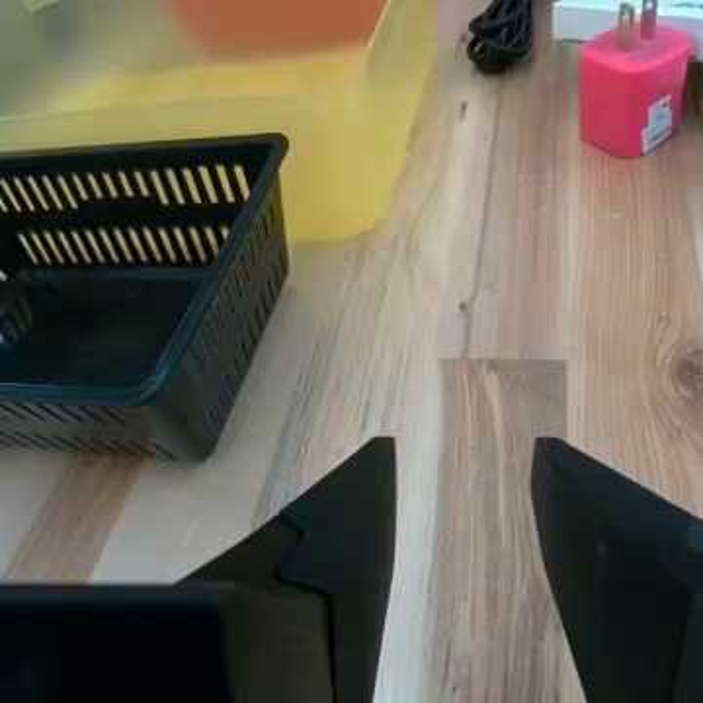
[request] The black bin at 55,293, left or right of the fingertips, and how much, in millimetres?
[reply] Probably 159 mm left.
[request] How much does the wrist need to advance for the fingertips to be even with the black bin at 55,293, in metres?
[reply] Looks like 0.159 m.
